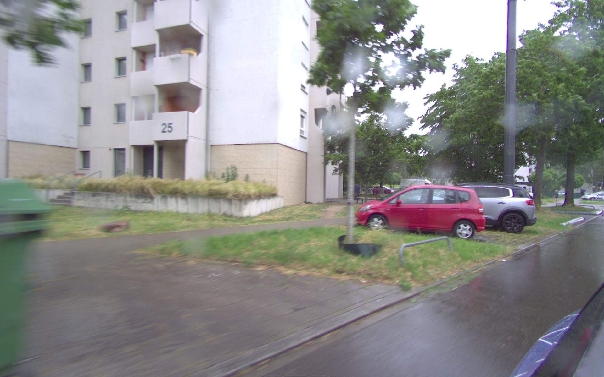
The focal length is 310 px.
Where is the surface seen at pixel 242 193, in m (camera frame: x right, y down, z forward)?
(-2.09, 0.30, 11.70)

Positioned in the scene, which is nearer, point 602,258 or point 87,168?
point 602,258

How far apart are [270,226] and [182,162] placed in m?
9.70

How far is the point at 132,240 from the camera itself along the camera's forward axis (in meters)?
7.02

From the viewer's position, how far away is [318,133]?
19226 millimetres

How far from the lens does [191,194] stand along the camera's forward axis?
12356 millimetres

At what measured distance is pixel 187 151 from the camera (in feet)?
48.4

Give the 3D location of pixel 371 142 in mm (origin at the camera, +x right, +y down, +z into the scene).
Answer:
(4306, -2377, 18238)

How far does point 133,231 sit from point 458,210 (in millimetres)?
8949

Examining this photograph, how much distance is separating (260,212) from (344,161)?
6907 millimetres

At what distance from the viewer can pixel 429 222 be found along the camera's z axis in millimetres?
9237

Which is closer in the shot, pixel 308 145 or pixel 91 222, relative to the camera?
pixel 91 222

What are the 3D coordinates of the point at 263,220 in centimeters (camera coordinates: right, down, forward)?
(-122, 124, 1120)

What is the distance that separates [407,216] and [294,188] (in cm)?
881

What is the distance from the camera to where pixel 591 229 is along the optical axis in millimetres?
12152

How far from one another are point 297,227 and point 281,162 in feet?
24.7

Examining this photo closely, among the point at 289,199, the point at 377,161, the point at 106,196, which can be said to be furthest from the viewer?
the point at 377,161

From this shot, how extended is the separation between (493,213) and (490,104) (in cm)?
860

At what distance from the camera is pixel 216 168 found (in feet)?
53.7

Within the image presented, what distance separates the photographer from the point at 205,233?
8.03 metres

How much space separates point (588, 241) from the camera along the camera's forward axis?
9402mm

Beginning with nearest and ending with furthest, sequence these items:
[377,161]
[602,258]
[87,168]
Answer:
[602,258] → [377,161] → [87,168]
